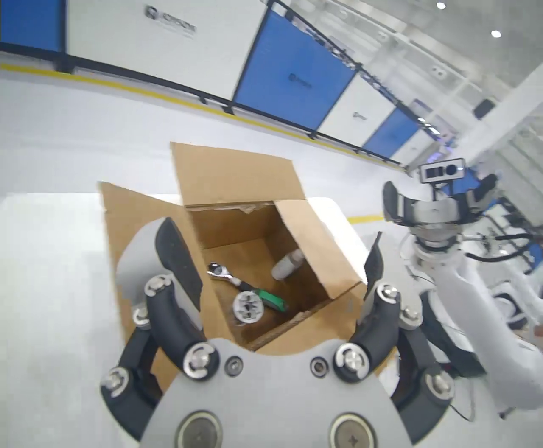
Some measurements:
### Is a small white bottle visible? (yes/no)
Yes

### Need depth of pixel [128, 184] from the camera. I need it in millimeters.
1189

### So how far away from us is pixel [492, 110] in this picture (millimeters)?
4095

